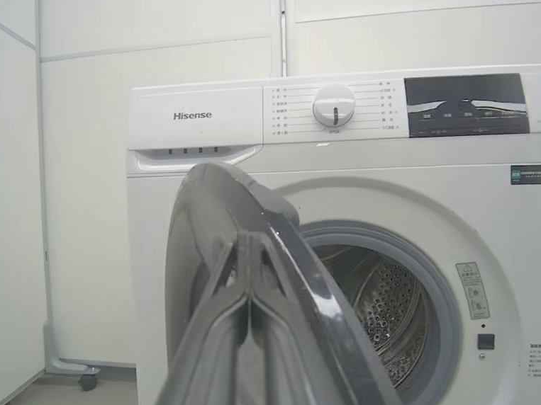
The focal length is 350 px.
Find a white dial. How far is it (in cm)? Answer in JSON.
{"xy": [334, 100], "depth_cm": 39.1}
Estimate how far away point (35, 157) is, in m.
1.094
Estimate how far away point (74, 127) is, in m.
1.090
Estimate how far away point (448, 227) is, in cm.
43.9
